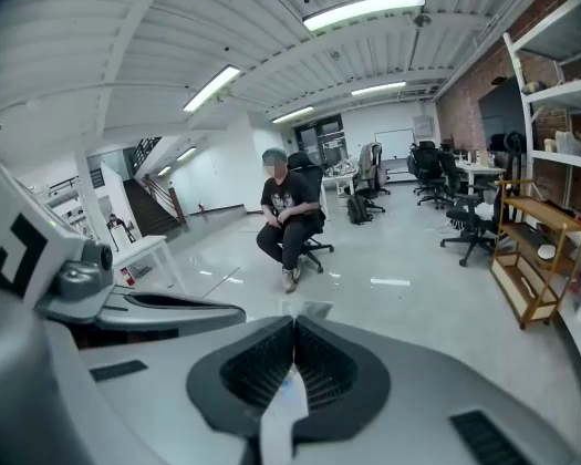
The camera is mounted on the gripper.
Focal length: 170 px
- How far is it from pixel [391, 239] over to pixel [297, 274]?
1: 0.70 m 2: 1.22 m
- 2
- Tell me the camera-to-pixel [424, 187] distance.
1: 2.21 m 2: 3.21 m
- 2
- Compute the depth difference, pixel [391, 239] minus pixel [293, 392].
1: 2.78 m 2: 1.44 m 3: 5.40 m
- 2
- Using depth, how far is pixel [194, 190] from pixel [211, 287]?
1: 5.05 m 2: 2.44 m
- 1
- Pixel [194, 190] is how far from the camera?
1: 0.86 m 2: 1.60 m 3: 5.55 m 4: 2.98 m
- 3
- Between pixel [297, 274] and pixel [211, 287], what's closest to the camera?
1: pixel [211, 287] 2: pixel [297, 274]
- 2
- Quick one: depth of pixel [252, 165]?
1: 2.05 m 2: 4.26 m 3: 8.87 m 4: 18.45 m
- 2
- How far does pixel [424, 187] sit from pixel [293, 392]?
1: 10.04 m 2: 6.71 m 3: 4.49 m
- 3
